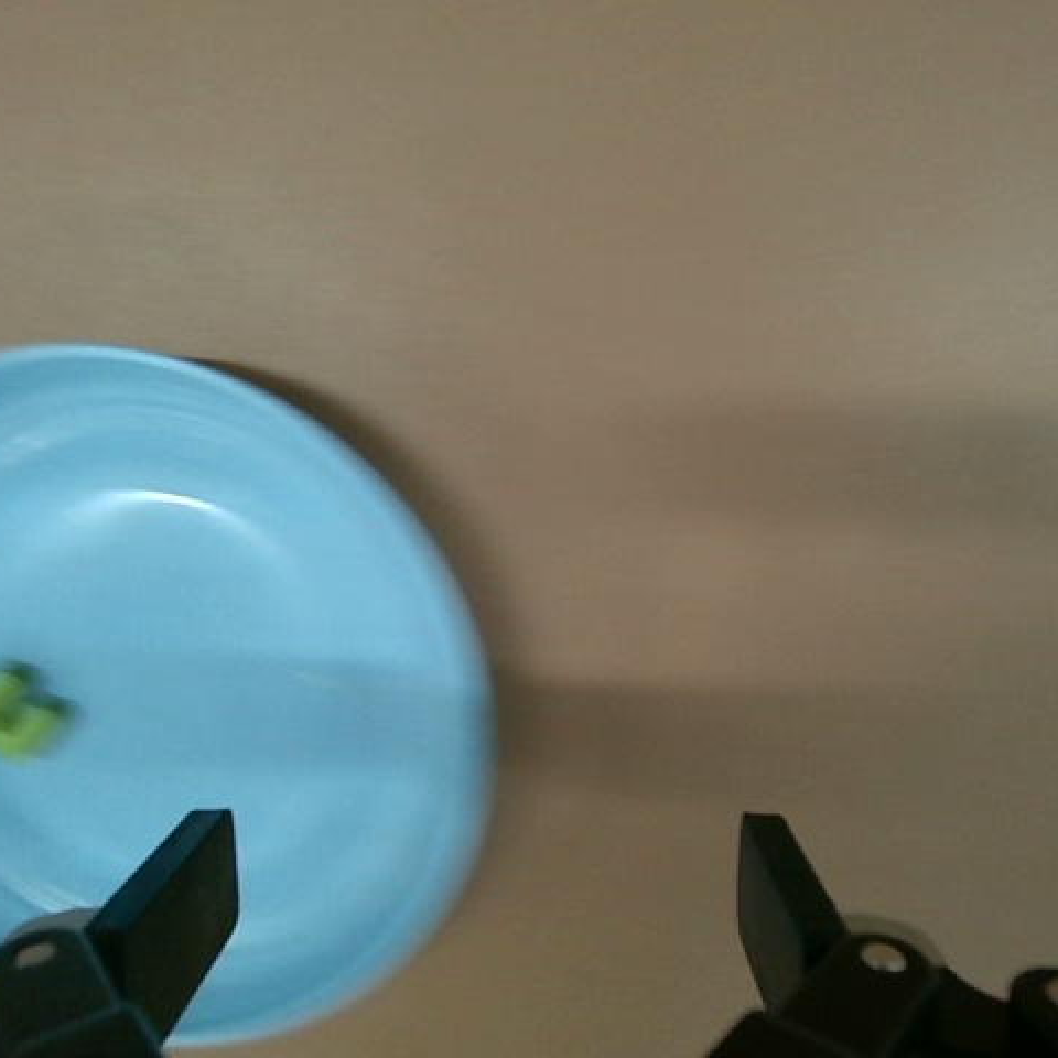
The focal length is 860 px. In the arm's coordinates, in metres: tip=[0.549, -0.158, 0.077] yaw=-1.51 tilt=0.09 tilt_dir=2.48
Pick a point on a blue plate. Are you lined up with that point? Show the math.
Blue plate: at (120, 519)
Going straight down, the gripper lands at: (522, 707)
Offset right in the picture ≈ -0.114 m
Offset up in the picture ≈ 0.057 m
Picture right, in the arm's axes = (cos(yaw), sin(yaw)) = (cos(-1.51), sin(-1.51)) = (0.061, -0.998)
Picture up, in the arm's axes = (-sin(yaw), cos(yaw)) = (0.998, 0.061)
Move = offset right · picture right + offset up · picture up = -0.114 · (0.061, -0.998) + 0.057 · (0.998, 0.061) = (0.050, 0.117) m
Target = tip + move = (0.549, -0.158) + (0.050, 0.117) = (0.599, -0.041) m
Length of the move = √(0.050² + 0.117²) = 0.127 m
Lined up (within 0.02 m)? 0.127 ≥ 0.02, so no
